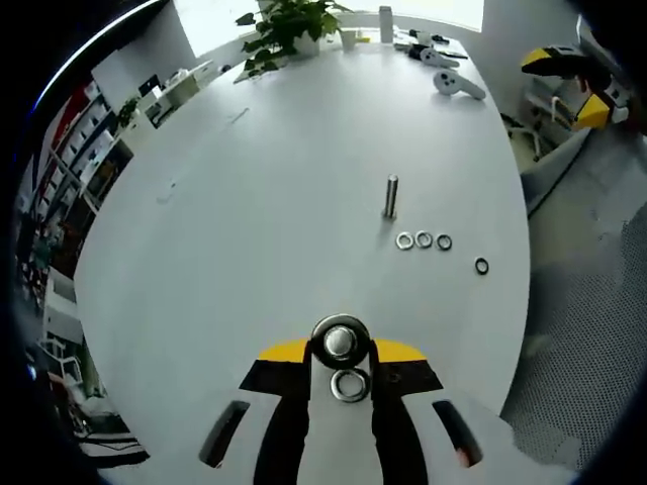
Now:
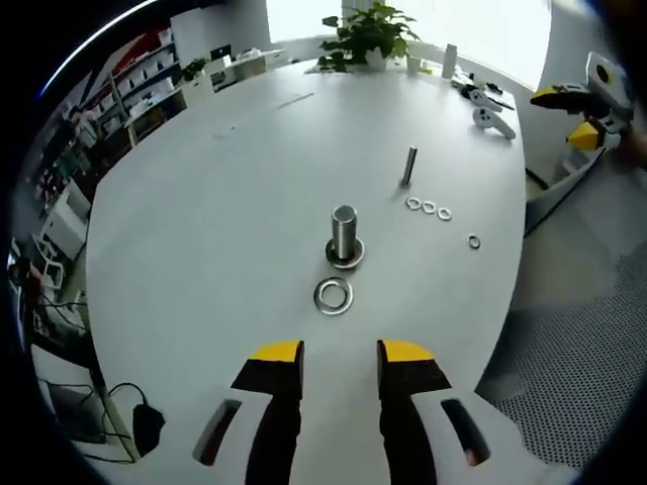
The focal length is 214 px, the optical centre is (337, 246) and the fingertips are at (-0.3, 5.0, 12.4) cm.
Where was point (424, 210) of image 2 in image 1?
[419, 245]
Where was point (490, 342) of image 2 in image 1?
[512, 363]
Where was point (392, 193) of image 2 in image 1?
[377, 231]
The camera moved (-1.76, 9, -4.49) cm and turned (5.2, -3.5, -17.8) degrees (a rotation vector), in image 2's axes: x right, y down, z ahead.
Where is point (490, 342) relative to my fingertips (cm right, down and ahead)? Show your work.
Match in image 1: (512, 363)
Lens distortion: too large to triangulate
Depth by eye ~ 15.7 cm
Right of the camera ~ 15.3 cm
Down from the camera ~ 9.6 cm
Offset = (right, down, depth) - fingertips = (15.3, 9.6, 15.7) - (-0.3, 5.0, 12.4) = (15.6, 4.6, 3.3) cm
Between the fingers? no
